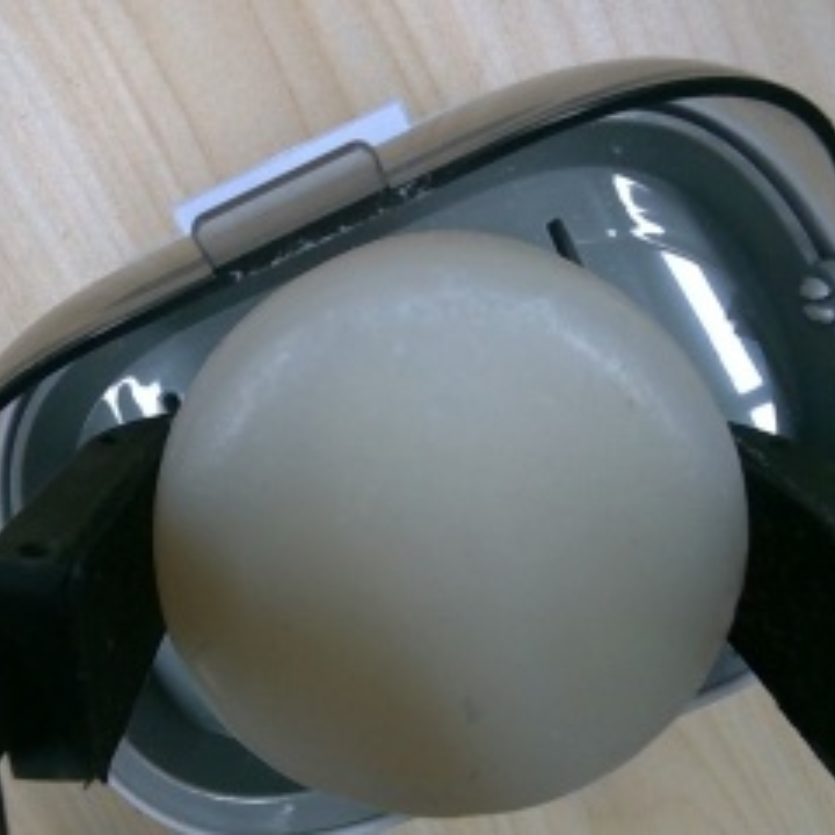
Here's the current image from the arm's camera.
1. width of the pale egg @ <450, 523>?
62 mm
